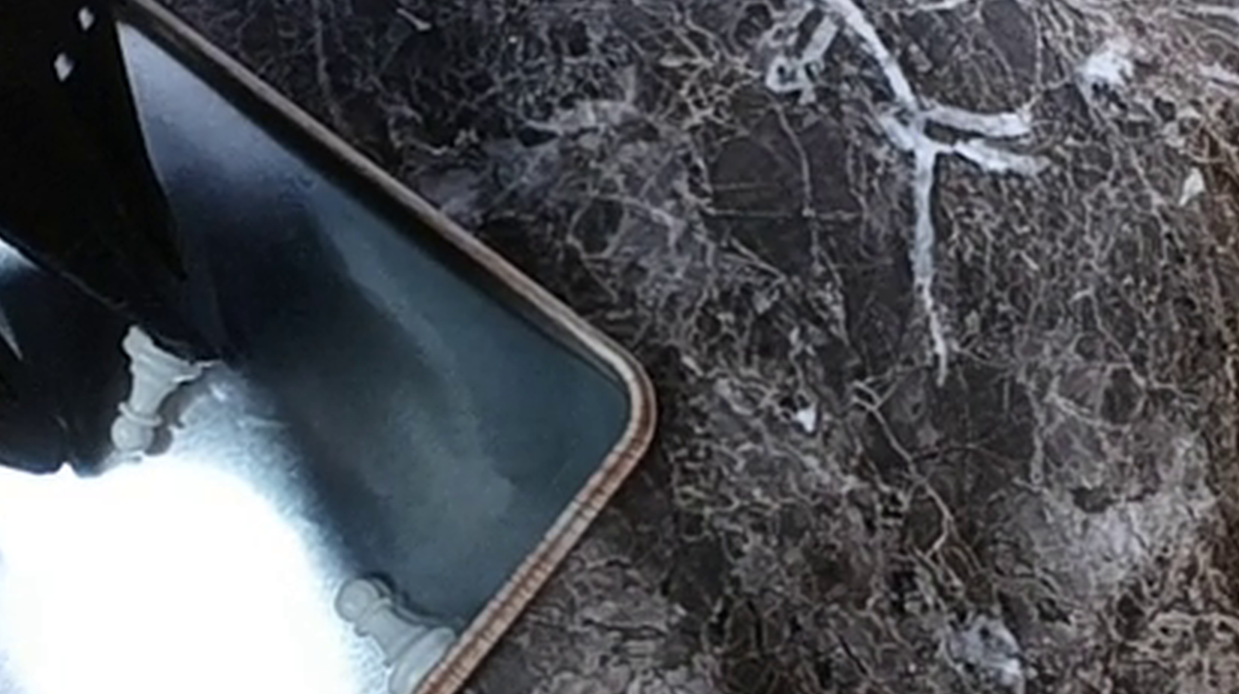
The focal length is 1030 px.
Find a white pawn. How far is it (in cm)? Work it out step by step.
Pixel: (413, 644)
Endpoints: (338, 593), (431, 669)
Size in the image = sqrt((431 - 338)**2 + (669 - 593)**2) = 120 px
True size ~ 2.2 cm
Distance from the camera = focal length * true size / size in the image = 1030 * 2.2 / 120 = 18.9 cm
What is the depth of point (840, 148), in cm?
19.1
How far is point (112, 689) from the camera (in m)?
0.177
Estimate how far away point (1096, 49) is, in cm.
19.1
